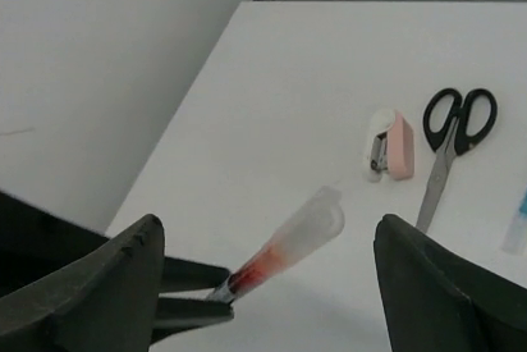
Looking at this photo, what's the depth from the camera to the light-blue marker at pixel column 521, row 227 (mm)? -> 365
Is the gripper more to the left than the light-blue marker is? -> Yes.
